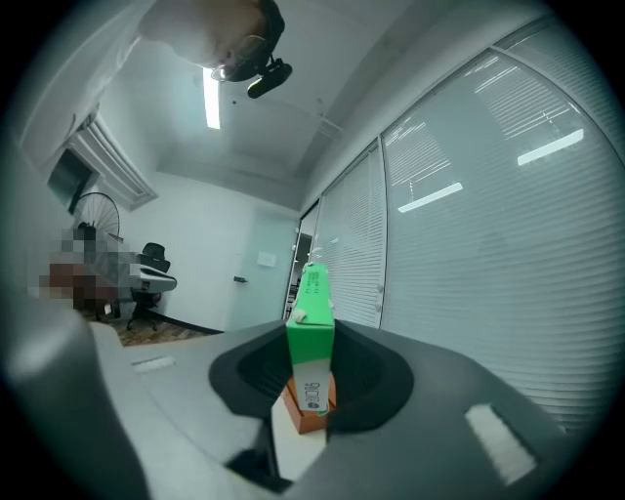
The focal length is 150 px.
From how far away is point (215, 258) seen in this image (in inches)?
83.92

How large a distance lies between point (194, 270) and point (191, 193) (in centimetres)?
131.8

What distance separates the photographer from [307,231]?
2.883m

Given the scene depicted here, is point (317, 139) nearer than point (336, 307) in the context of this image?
No

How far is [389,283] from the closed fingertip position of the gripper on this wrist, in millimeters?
683

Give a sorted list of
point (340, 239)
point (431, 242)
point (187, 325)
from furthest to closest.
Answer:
point (187, 325) → point (340, 239) → point (431, 242)

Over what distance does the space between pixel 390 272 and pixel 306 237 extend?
7.853ft

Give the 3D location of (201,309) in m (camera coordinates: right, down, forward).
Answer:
(-1.808, 1.006, 1.942)

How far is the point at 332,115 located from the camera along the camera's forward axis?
1.615 m

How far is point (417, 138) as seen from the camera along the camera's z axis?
24.31 inches

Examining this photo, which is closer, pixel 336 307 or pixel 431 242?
pixel 431 242

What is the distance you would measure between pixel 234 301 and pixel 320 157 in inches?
112.52

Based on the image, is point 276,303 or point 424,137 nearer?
point 424,137

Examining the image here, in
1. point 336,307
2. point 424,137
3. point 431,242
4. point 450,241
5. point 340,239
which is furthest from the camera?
point 340,239

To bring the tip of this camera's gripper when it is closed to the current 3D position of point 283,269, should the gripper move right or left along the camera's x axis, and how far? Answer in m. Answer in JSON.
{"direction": "left", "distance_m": 0.516}

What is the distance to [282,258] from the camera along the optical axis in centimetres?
255.0

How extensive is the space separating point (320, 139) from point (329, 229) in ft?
5.341

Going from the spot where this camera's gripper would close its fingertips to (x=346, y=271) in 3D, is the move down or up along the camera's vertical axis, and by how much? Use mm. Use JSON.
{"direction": "down", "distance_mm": 126}

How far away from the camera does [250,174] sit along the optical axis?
2492 millimetres

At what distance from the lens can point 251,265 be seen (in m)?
2.339

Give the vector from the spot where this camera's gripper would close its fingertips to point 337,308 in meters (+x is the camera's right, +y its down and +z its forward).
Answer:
(0.179, 0.387, 0.899)

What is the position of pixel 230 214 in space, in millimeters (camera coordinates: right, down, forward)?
(-1410, -558, 2297)

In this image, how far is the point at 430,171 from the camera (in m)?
0.543

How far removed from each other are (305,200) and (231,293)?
203.1 cm

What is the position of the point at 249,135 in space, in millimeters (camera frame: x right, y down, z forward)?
(-1098, -1919, 2054)

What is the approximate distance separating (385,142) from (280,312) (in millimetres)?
2701

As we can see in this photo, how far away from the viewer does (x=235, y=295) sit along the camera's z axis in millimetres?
2184
